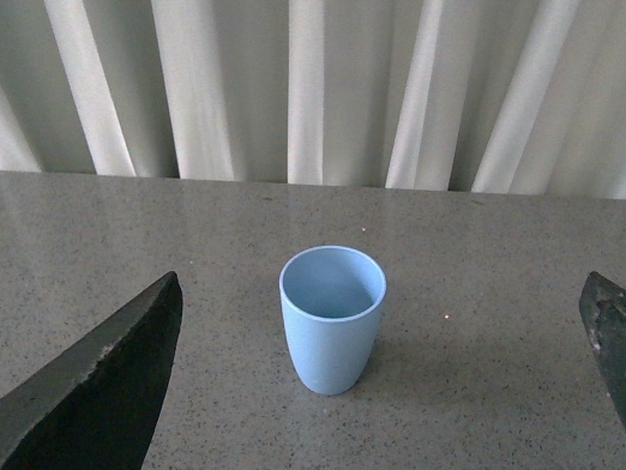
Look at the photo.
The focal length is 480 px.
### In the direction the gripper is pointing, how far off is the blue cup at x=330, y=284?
I'd say 225 mm.

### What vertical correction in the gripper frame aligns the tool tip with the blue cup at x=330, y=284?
Go 196 mm down.

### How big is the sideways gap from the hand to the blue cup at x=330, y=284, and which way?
Around 10 mm to the left.

